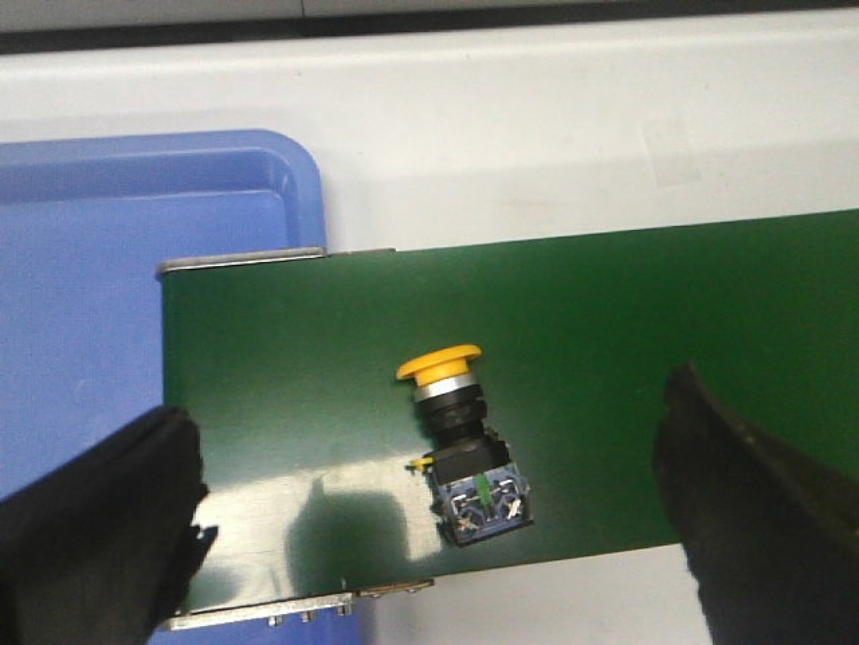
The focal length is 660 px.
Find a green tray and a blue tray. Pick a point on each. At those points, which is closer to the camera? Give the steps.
Green tray: at (285, 352), depth: about 29.8 cm
Blue tray: at (94, 208), depth: about 37.3 cm
Compare the depths: 29.8 < 37.3
Closer to the camera: green tray
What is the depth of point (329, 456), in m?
0.286
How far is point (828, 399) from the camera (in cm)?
31.3
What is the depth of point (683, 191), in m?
0.411
